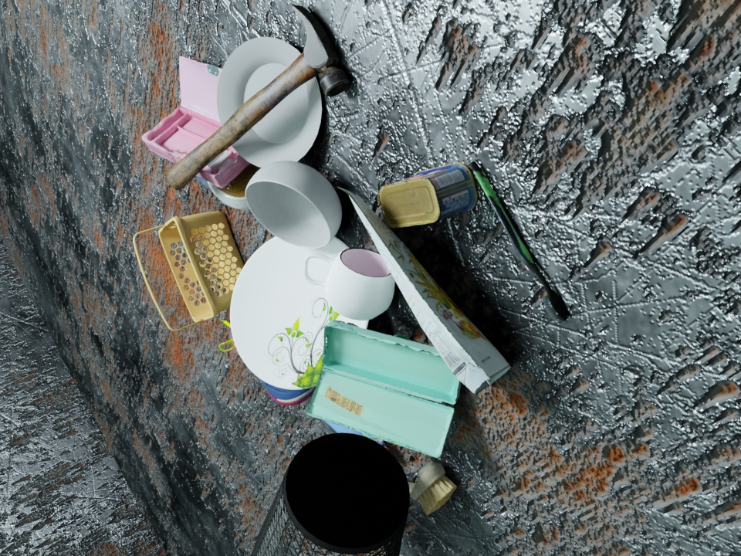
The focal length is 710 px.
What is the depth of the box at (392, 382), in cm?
90.2
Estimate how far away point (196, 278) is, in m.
1.190
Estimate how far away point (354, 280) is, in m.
0.877
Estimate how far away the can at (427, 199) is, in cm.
77.9
